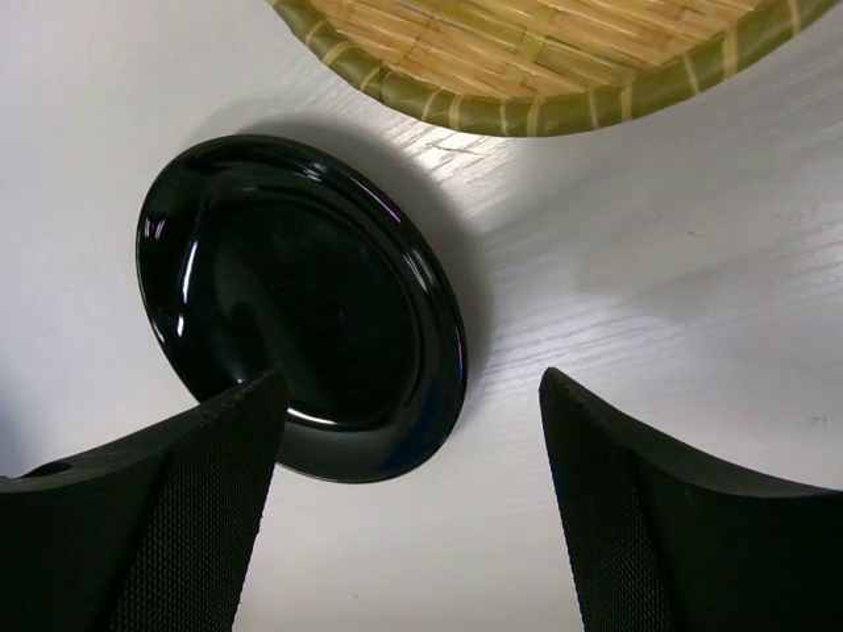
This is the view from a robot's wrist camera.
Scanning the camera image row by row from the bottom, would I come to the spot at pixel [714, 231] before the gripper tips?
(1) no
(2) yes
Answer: (1) no
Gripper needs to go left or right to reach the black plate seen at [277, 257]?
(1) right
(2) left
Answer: (2) left
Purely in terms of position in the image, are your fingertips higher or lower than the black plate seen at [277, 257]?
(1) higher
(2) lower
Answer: (2) lower
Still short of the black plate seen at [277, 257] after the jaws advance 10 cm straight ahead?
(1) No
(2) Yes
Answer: (1) No
